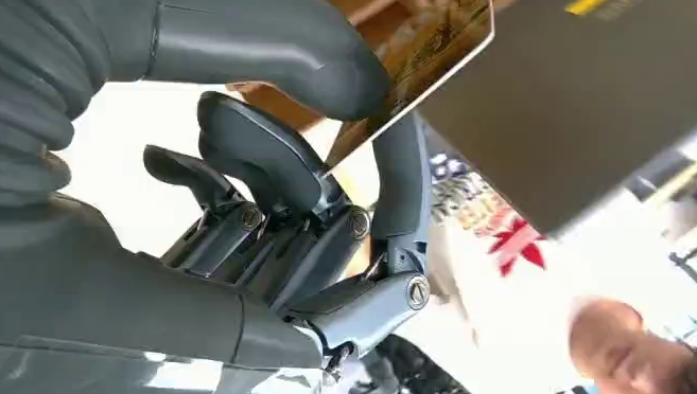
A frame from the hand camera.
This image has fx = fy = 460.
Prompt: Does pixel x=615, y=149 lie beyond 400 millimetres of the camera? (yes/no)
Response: no

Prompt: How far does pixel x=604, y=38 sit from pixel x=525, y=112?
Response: 83 millimetres

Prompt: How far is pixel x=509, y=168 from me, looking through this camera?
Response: 282 millimetres

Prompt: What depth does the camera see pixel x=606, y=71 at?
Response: 293 millimetres

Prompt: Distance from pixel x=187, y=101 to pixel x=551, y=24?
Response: 291 millimetres

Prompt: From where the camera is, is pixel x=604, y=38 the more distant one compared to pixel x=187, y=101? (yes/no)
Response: no

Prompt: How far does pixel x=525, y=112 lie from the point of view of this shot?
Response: 303 millimetres

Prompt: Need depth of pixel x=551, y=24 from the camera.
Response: 343 millimetres

